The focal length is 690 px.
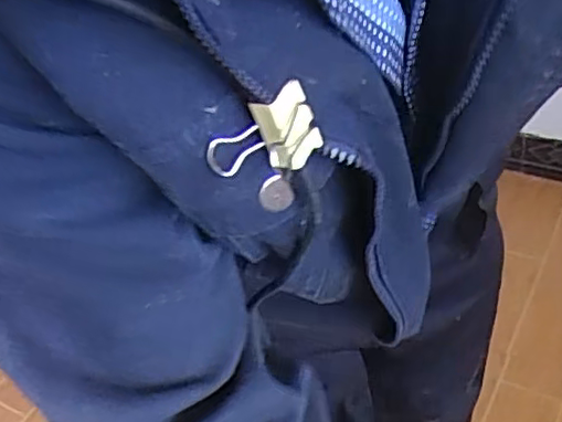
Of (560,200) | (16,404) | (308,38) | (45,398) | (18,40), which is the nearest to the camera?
(18,40)

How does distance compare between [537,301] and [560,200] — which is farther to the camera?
[560,200]

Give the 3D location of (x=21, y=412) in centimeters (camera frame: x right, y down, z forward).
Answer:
(-52.6, 40.8, 141.1)

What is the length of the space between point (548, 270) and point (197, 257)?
54.36 inches

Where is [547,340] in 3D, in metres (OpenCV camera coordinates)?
(0.537, 0.262, 1.393)

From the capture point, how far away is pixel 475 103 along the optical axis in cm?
27.7

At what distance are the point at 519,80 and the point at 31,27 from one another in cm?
17.8

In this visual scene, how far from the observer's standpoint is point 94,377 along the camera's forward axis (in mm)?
312

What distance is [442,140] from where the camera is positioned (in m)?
0.301

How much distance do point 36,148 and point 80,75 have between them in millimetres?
50

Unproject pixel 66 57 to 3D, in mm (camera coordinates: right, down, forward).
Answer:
(-62, -44, 202)

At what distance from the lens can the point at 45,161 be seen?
247mm

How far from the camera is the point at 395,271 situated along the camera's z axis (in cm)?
34.7

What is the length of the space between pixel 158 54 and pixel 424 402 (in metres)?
0.662

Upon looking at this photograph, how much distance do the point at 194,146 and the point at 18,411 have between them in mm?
1366

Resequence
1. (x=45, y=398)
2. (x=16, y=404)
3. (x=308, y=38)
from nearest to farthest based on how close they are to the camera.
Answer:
(x=308, y=38)
(x=45, y=398)
(x=16, y=404)

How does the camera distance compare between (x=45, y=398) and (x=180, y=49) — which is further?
(x=45, y=398)

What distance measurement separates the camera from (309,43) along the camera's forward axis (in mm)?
228

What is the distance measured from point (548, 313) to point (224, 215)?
134.3 cm

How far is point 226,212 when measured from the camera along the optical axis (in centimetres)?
24.9

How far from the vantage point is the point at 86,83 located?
0.206 m

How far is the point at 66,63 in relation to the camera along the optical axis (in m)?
0.202

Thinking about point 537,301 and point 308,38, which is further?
point 537,301
